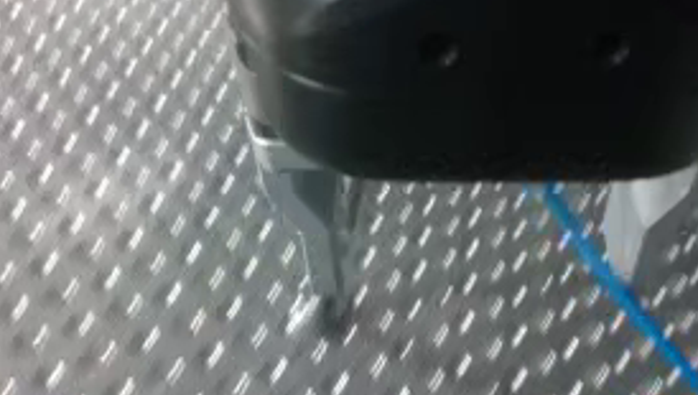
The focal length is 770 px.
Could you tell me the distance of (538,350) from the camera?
271 millimetres

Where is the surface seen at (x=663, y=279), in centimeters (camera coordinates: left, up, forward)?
(-13.2, -3.4, 31.5)

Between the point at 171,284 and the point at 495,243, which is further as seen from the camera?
the point at 495,243

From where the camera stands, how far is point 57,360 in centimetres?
23.5

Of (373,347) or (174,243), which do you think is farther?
(174,243)

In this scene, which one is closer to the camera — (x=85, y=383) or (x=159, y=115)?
(x=85, y=383)

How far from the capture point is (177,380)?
23.6 centimetres

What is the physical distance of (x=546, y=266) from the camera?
0.307 metres

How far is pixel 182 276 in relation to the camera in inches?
10.55

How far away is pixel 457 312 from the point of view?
0.279 m

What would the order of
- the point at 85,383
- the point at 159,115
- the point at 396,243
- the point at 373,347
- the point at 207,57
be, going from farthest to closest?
the point at 207,57 → the point at 159,115 → the point at 396,243 → the point at 373,347 → the point at 85,383

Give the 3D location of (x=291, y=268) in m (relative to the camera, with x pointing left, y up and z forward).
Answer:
(0.020, -0.026, 0.280)

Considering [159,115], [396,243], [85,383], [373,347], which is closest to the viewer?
[85,383]

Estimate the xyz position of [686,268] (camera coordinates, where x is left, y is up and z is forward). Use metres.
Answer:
(-0.146, -0.031, 0.323)

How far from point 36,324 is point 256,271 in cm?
7.1

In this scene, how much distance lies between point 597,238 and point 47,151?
0.729ft

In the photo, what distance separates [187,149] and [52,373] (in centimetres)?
11.5

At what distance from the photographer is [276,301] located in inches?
10.51

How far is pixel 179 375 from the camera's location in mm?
238

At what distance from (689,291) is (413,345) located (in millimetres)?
130

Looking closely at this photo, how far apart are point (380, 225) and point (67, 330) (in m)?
0.120

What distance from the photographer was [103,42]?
36.7 centimetres

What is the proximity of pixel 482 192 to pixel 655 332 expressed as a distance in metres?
0.095
